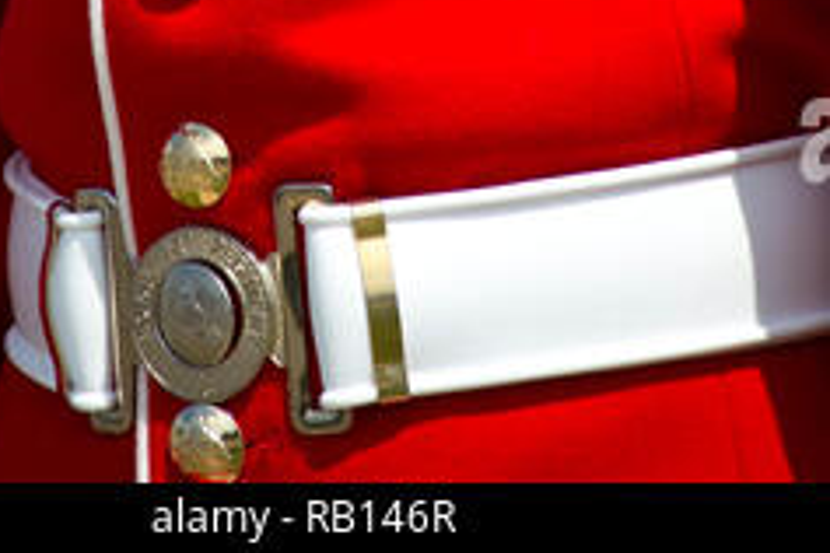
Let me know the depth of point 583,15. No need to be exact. about 5 feet
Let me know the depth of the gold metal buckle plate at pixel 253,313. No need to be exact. about 5 feet
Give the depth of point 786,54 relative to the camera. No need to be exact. about 5 feet
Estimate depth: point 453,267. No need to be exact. about 5 feet
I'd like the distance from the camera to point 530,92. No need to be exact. about 5 feet
